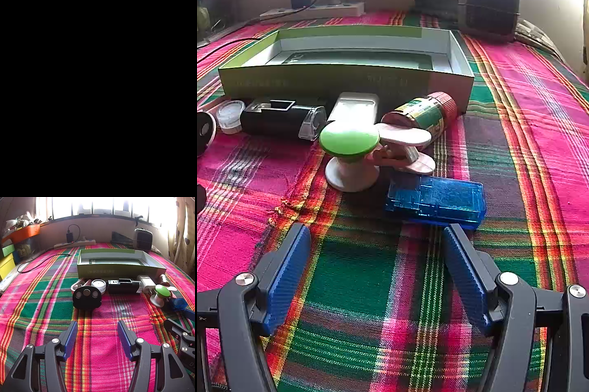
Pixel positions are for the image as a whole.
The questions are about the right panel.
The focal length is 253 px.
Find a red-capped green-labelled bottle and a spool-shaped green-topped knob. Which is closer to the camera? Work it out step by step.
Red-capped green-labelled bottle: at (423, 113), depth: about 15.4 cm
Spool-shaped green-topped knob: at (350, 152), depth: about 12.8 cm
Depths: 12.8 < 15.4
Answer: spool-shaped green-topped knob
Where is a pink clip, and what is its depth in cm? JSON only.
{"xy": [405, 148], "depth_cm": 13.9}
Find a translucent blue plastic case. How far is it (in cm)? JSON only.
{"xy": [435, 199], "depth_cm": 12.6}
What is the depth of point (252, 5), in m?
0.586
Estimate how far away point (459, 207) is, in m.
0.122
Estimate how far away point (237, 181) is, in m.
0.152
